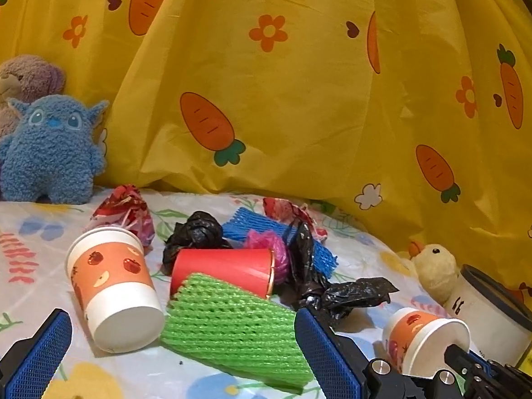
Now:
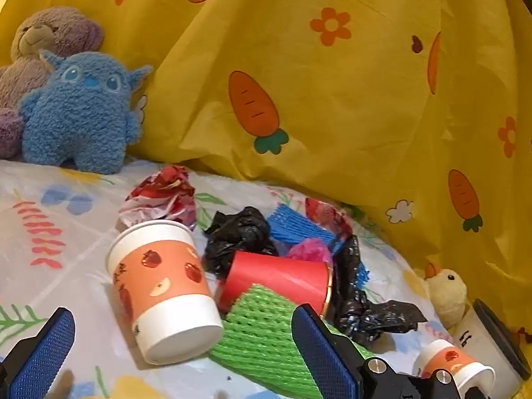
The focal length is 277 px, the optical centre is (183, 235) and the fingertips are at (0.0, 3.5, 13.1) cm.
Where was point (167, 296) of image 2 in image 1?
[106, 285]
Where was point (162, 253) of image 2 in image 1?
[103, 252]
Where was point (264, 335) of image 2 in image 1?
[205, 316]
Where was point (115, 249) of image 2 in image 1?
[70, 256]
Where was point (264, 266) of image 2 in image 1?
[210, 258]
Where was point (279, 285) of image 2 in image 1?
[223, 273]
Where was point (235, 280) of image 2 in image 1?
[181, 273]
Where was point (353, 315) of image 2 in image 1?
[312, 296]
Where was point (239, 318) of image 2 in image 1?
[181, 303]
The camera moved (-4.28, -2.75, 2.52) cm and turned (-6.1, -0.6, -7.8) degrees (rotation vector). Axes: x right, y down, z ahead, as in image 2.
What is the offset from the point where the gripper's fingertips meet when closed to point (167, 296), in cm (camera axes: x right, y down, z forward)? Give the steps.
Same point in image 1: (106, 285)
Lens distortion: small
Corrected for the turn = (106, 285) rotated by (6.1, 0.6, 7.8) degrees = (106, 244)
Disparity in x = 106 - 167 = -61 px
Pixels from centre = 106 - 183 = -77 px
Depth = (focal length * move right - pixels from centre * move ahead) / disparity = (277 * (-4.28) - (-77) * 2.52) / (-61) = (-1185.56 - (-194.04)) / (-61) = -991.52 / (-61) = 16.3 cm
Right of the camera = (x - centre x) * depth / focal length = (167 - 183) * 16.3 / 277 = -0.9 cm
Down from the camera = (y - centre y) * depth / focal length = (296 - 235) * 16.3 / 277 = 3.6 cm
Offset = (right, down, depth) - fingertips = (-0.9, 3.6, 16.3) - (0.0, 3.5, 13.1) = (-0.9, 0.1, 3.2) cm
Between the fingers? no
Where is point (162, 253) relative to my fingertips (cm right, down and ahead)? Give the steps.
Same point in image 1: (103, 252)
Lens distortion: small
Corrected for the turn = (103, 252) rotated by (6.1, 0.6, 7.8) degrees = (106, 212)
Disparity in x = 106 - 162 = -56 px
Pixels from centre = 106 - 183 = -77 px
Depth = (focal length * move right - pixels from centre * move ahead) / disparity = (277 * (-4.28) - (-77) * 2.52) / (-56) = (-1185.56 - (-194.04)) / (-56) = -991.52 / (-56) = 17.7 cm
Right of the camera = (x - centre x) * depth / focal length = (162 - 183) * 17.7 / 277 = -1.3 cm
Down from the camera = (y - centre y) * depth / focal length = (253 - 235) * 17.7 / 277 = 1.2 cm
Offset = (right, down, depth) - fingertips = (-1.3, 1.2, 17.7) - (0.0, 3.5, 13.1) = (-1.3, -2.3, 4.6) cm
Between the fingers? no
